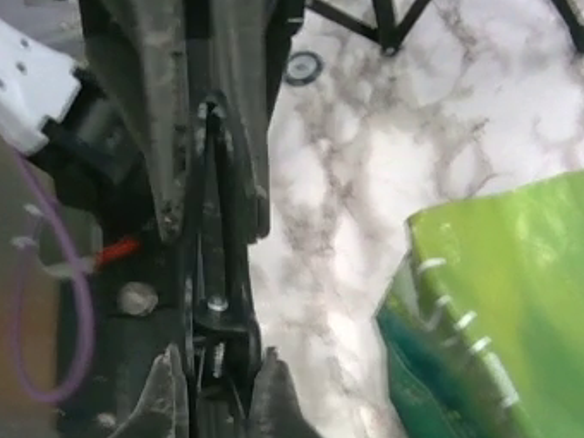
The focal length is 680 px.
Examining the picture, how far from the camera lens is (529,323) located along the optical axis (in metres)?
0.279

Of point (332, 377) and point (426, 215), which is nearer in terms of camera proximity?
point (426, 215)

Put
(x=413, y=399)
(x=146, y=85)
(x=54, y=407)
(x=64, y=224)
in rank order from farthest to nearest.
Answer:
(x=64, y=224)
(x=54, y=407)
(x=413, y=399)
(x=146, y=85)

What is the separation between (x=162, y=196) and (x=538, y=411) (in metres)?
0.187

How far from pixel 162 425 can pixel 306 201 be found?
0.465 metres

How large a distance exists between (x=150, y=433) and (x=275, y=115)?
53.6 cm

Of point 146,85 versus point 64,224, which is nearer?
point 146,85

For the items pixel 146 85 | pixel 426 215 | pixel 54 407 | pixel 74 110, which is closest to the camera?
pixel 146 85

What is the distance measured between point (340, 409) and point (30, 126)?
288 millimetres

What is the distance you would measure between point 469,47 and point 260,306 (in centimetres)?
29.1

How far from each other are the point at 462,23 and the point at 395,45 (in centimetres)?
6.4

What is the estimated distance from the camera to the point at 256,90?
13.5 cm

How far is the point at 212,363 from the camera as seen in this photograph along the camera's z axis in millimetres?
137

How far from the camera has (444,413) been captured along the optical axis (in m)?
0.332

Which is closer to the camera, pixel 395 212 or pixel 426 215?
pixel 426 215

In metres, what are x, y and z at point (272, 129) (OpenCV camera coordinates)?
(-0.018, -0.078, 0.612)

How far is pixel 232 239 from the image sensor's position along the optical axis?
0.137m

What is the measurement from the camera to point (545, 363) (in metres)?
0.267

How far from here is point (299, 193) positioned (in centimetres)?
56.9

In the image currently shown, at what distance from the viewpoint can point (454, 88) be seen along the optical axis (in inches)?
23.06

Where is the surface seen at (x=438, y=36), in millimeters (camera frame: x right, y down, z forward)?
(129, -159, 619)

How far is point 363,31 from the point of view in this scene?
61.4cm

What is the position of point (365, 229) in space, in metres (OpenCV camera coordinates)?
(0.057, 0.009, 0.536)
